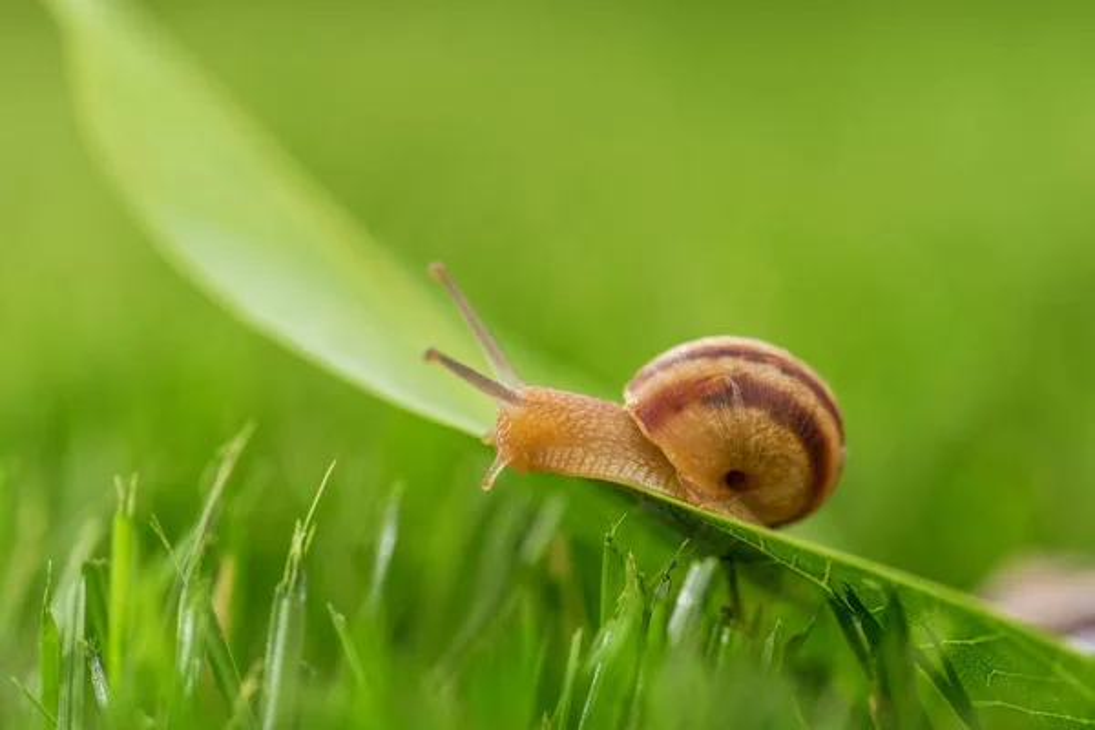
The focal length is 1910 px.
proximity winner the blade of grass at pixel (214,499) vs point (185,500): The blade of grass at pixel (214,499)
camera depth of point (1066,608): 187mm
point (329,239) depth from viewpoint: 194mm
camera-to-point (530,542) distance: 180mm
